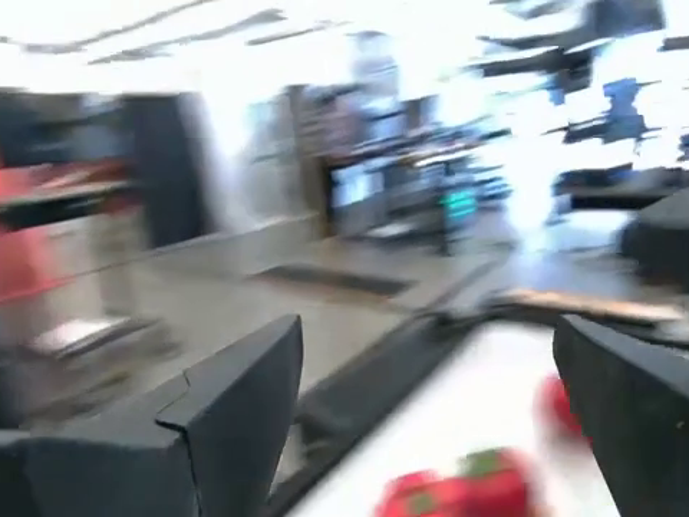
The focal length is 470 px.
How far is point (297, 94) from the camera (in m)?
4.556
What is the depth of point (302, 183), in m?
4.905
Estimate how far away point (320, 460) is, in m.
0.483
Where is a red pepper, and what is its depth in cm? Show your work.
Pixel: (495, 476)
Edge pixels: (467, 483), (528, 483)
Span in the image = 528 − 467 = 61 px
Actual span ≈ 5.0 cm
Depth = focal length × actual span ÷ span in the image = 470 × 5.0 ÷ 61 = 38.5 cm
